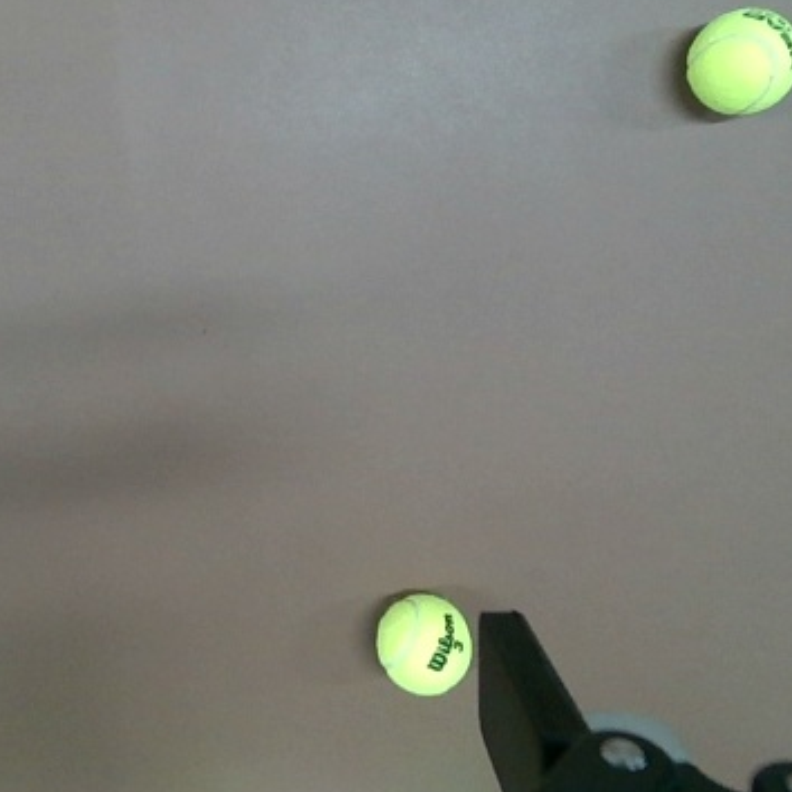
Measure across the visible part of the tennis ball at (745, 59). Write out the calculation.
Actual size ~ 6.4 cm
Endpoints: (745, 10), (745, 112)
Size in the image = 112 - 10 = 102 px
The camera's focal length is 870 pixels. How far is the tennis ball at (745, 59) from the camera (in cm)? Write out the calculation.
Distance = focal length * actual size / size in the image = 870 * 6.4 / 102 = 54.6 cm
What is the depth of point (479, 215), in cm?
60.9
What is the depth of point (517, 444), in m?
0.636
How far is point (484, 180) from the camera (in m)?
0.605
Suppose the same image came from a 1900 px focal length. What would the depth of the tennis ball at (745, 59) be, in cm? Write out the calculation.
Distance = focal length * actual size / size in the image = 1900 * 6.4 / 102 = 119.2 cm
